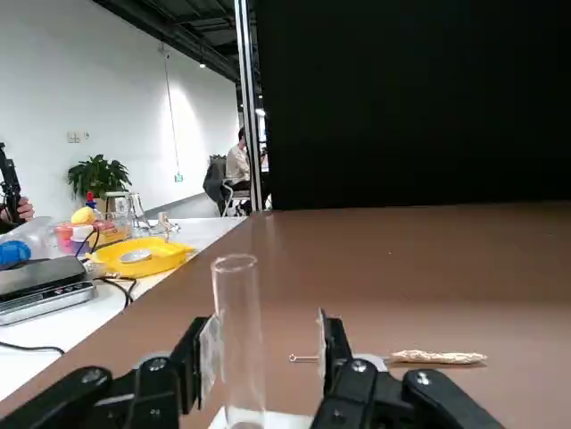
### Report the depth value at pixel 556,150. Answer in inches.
about 42.9 inches

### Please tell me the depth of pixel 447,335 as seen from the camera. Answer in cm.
about 39.1 centimetres

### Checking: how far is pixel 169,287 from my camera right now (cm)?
about 60.2 centimetres

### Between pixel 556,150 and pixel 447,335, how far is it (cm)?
about 103.1 centimetres

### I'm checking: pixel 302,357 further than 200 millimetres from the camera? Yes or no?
yes

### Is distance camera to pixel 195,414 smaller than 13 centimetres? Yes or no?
no

